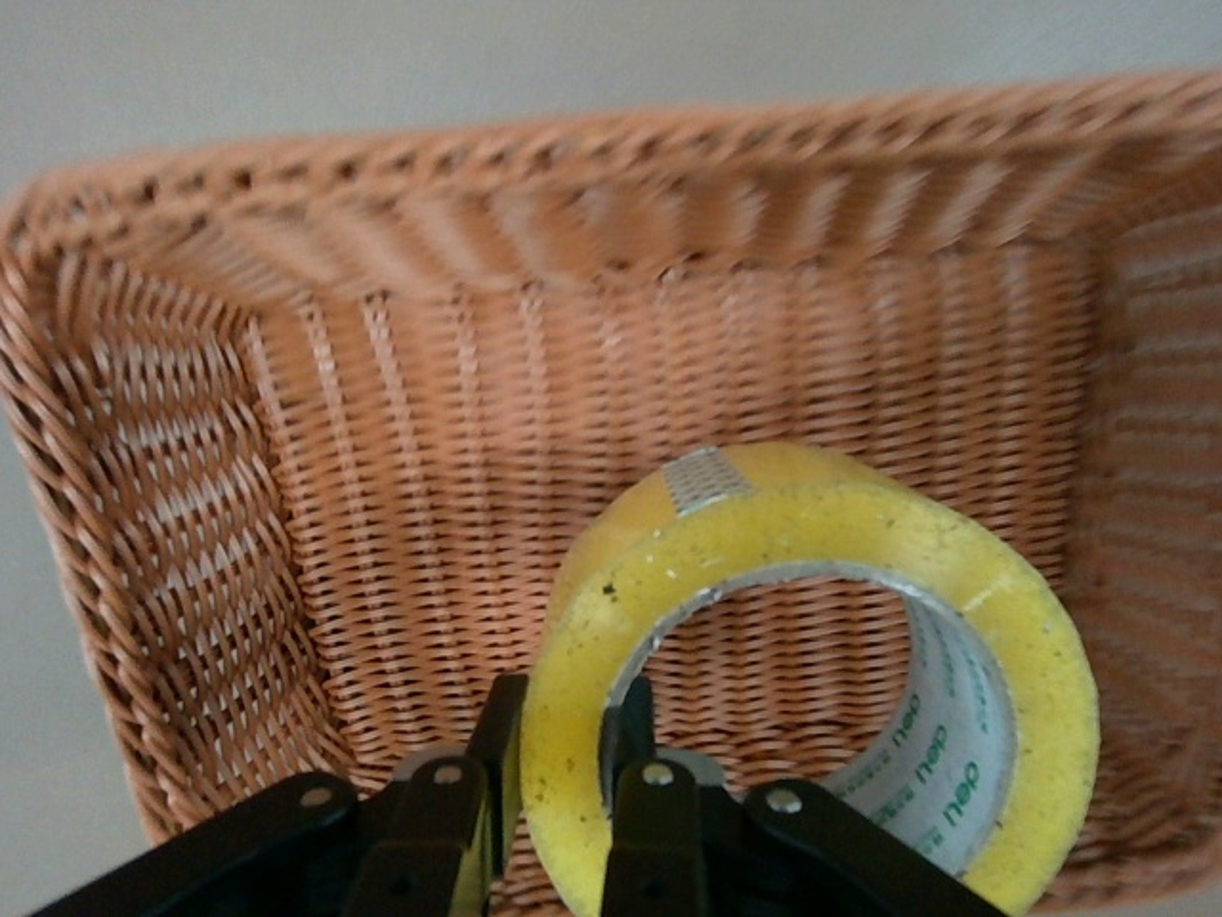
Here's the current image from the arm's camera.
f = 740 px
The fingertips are 10.3 centimetres off the work surface.
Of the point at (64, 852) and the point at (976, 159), the point at (976, 159) is higher.
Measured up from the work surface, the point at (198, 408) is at 1.9 centimetres.
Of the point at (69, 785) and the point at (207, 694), the point at (207, 694) is higher.
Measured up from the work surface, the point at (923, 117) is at 5.8 centimetres.
